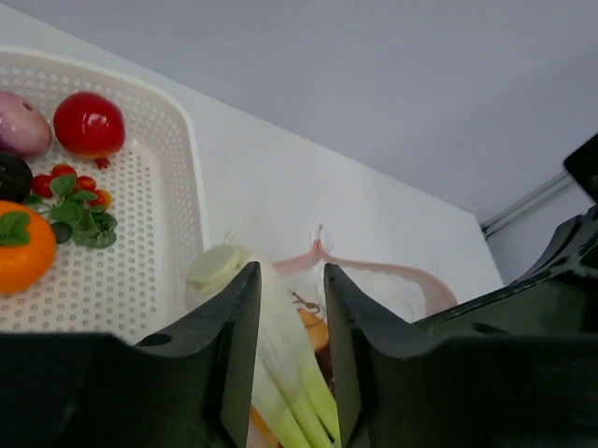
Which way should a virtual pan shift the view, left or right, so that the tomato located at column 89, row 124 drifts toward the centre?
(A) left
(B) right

(A)

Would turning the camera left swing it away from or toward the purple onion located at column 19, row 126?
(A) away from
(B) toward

(B)

